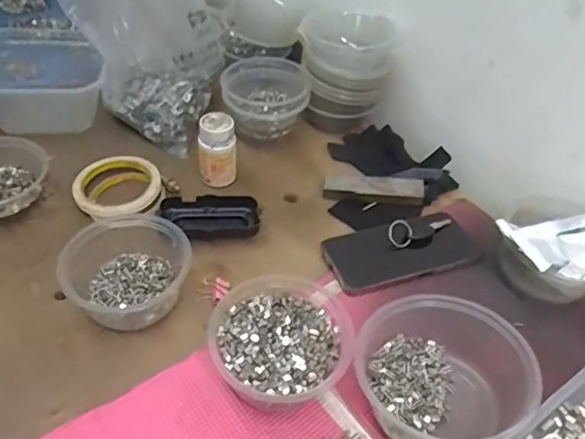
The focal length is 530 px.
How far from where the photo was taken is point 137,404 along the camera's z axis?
17.31 inches

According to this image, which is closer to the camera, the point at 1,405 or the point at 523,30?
the point at 1,405

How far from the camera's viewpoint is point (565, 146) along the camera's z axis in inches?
22.15

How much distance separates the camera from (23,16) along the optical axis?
3.034ft

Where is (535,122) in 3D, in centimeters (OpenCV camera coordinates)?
(26.9, -10.8, 58.1)

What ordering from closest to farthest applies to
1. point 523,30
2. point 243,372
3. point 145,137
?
point 243,372
point 523,30
point 145,137

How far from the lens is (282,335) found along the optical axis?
1.486 feet

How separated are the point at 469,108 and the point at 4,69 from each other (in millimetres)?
625

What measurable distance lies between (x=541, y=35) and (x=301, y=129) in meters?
0.311

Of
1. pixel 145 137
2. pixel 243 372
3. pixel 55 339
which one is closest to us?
pixel 243 372

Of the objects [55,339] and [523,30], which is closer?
[55,339]

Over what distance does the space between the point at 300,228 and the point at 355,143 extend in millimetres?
182

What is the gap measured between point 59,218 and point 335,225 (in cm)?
31.1

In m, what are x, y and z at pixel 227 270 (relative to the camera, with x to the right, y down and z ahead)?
(-0.069, 0.053, 0.556)

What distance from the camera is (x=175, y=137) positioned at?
67.5cm

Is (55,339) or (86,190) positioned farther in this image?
(86,190)

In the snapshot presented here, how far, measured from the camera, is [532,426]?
370mm

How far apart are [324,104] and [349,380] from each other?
37.3 cm

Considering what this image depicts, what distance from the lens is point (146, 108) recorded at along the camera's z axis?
0.659 metres

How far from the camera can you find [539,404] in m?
0.379

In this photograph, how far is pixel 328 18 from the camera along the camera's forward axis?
67.5cm

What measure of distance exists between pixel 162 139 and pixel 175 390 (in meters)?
0.340

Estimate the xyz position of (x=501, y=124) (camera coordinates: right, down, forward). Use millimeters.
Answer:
(244, -111, 614)
